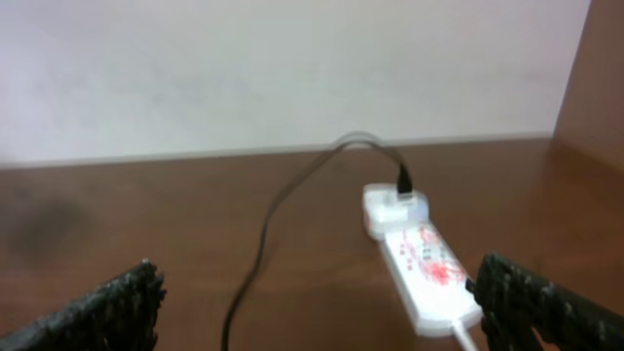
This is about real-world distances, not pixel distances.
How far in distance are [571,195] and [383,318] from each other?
1.237 feet

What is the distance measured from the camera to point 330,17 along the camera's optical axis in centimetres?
53.0

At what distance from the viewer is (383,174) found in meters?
0.542

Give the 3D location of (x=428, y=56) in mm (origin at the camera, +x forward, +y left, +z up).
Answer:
(573, -217, 215)

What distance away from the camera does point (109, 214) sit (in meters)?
0.459

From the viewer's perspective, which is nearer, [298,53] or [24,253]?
[24,253]

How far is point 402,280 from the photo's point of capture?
1.004ft

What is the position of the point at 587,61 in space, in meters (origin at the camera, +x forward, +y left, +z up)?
(0.566, -0.503, 0.203)

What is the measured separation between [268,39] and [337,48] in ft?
0.397

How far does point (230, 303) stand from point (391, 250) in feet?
0.572

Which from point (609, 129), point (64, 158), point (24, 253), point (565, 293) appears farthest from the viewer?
point (64, 158)

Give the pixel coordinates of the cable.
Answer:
[255,263]

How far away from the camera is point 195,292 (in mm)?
327

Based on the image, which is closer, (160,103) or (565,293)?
(565,293)

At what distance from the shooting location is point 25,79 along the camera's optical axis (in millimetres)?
539

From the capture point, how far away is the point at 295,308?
305 mm

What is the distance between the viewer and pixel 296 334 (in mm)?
281

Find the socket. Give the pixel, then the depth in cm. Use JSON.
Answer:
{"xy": [427, 270], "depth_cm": 30.8}

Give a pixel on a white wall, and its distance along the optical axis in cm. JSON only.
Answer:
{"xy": [292, 67], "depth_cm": 56.4}

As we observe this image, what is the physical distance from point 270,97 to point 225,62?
0.321ft
